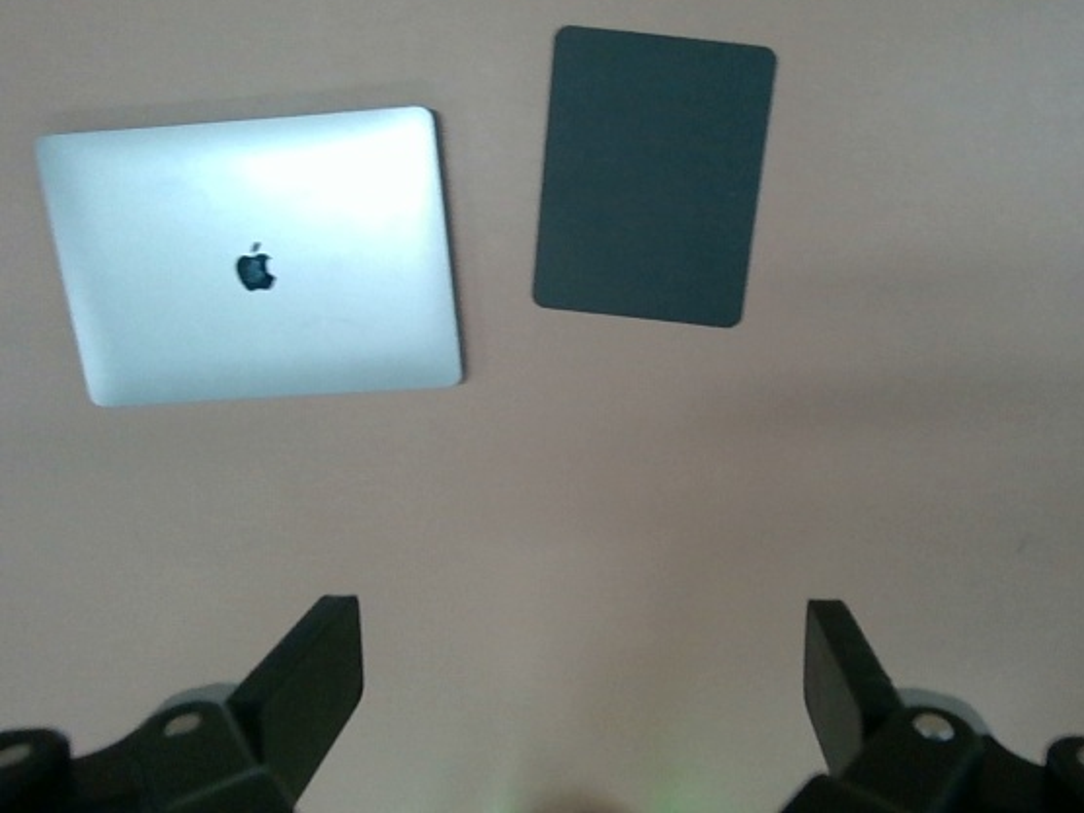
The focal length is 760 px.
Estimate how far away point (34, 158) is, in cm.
57.6
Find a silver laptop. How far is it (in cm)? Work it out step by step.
Position in the image: (248, 258)
Endpoints: (62, 275), (447, 245)
Span in pixels = √((447 − 62)² + (275 − 245)²) = 386 px
Real span ≈ 30.9 cm
Distance from the camera = focal length × real span / span in pixels = 760 × 30.9 / 386 = 60.8 cm
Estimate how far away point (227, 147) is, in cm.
56.5
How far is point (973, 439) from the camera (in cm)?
60.8
